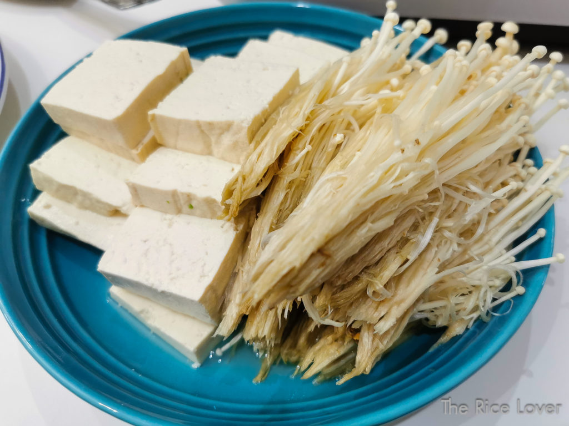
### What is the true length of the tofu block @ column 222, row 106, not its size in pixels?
roughly 5.8 centimeters

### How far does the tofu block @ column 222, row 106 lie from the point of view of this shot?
roughly 17.9 centimeters

